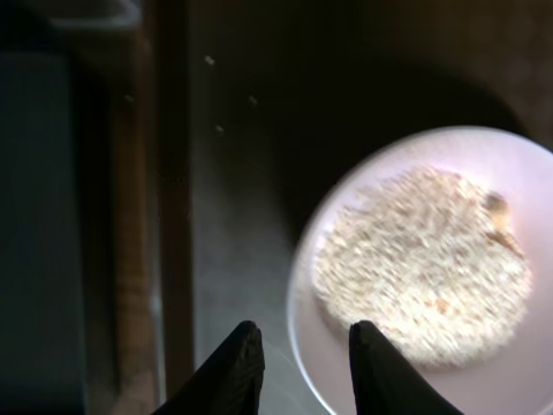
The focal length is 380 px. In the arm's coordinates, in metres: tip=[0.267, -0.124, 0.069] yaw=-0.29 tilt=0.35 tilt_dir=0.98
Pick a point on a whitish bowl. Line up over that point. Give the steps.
Whitish bowl: pixel (523, 384)
Where the gripper would land: (282, 263)
Offset right in the picture: about 0.101 m
Offset up in the picture: about -0.048 m
Picture right, in the arm's axes = (cos(yaw), sin(yaw)) = (cos(-0.29), sin(-0.29)) = (0.958, -0.286)
Picture up, in the arm's axes = (-sin(yaw), cos(yaw)) = (0.286, 0.958)
Move = offset right * picture right + offset up * picture up = 0.101 * (0.958, -0.286) + (-0.048) * (0.286, 0.958) = (0.083, -0.075) m
Goal = tip + move = (0.267, -0.124) + (0.083, -0.075) = (0.350, -0.199) m
Distance to move = sqrt(0.083^2 + (-0.075)^2) = 0.112 m
Already lined up (within 0.02 m)? 0.112 >= 0.02, so no
